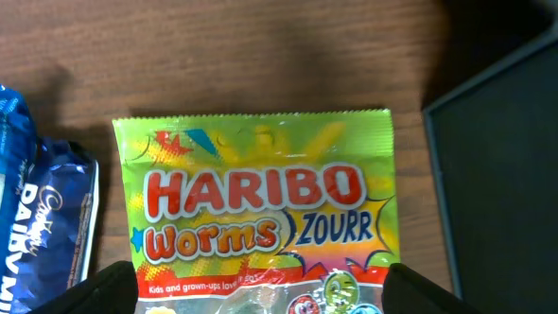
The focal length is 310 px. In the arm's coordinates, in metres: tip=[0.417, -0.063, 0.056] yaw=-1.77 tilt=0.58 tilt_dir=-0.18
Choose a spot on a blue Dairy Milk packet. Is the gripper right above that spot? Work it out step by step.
Blue Dairy Milk packet: pixel (22, 208)
Spot straight below the gripper: (256, 257)
Gap right in the image ≈ -0.107 m
Gap up in the image ≈ 0.021 m
Image right, in the arm's axes = (cos(yaw), sin(yaw)) = (cos(-1.77), sin(-1.77)) = (-0.198, -0.980)
Image up, in the arm's axes = (-sin(yaw), cos(yaw)) = (0.980, -0.198)
Move = gap right · image right + gap up · image up = -0.107 · (-0.198, -0.980) + 0.021 · (0.980, -0.198) = (0.042, 0.101) m
New position = tip + move = (0.417, -0.063) + (0.042, 0.101) = (0.459, 0.038) m
Distance to move = √(0.042² + 0.101²) = 0.109 m
Lined up (within 0.02 m)? 0.109 ≥ 0.02, so no
